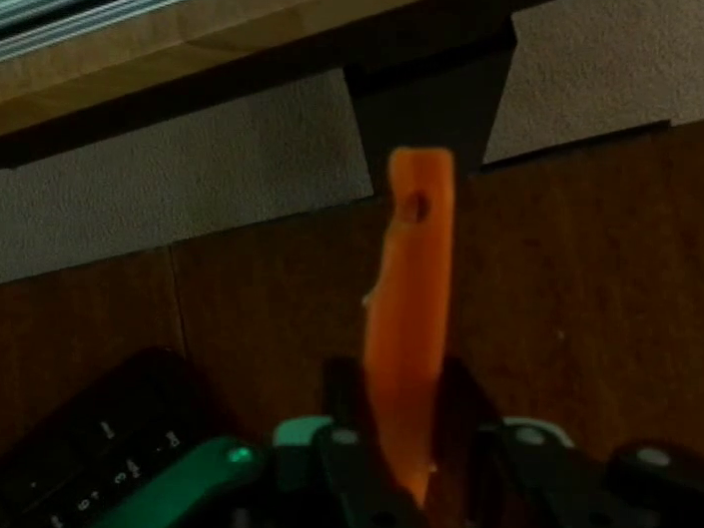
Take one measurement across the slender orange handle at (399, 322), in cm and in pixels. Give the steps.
Actual size ~ 1.7 cm
Edge pixels: (368, 320), (446, 327)
Size in pixels = sqrt((446 - 368)**2 + (327 - 320)**2) = 78 px
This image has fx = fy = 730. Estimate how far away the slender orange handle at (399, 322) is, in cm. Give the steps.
Distance = focal length * actual size / size in pixels = 730 * 1.7 / 78 = 15.9 cm
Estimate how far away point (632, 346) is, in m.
0.275
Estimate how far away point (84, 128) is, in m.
0.378
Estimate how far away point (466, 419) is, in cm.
14.0
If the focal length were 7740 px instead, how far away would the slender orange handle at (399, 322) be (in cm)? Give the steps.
Distance = focal length * actual size / size in pixels = 7740 * 1.7 / 78 = 168.7 cm
